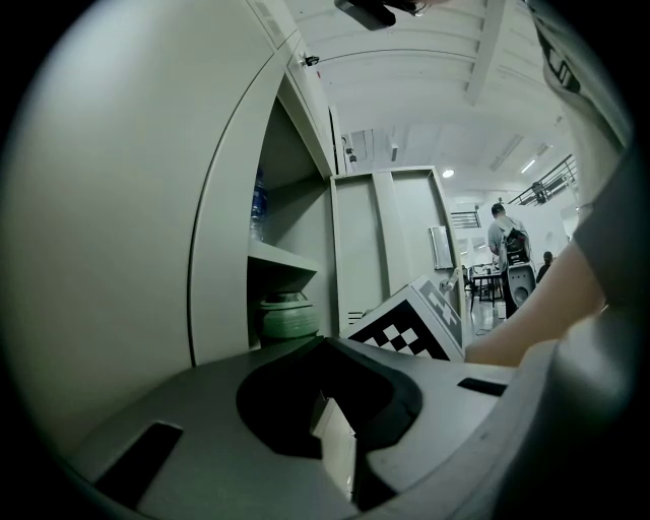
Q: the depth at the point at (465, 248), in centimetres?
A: 458.3 cm
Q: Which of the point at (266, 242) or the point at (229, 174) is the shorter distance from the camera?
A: The point at (229, 174)
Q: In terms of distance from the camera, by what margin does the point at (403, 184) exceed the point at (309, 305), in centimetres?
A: 11.1 cm
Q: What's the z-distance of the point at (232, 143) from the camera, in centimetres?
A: 6.2 cm
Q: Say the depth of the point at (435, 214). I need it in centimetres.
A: 28.7 cm
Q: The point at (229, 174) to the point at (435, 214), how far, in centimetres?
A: 37.0 cm
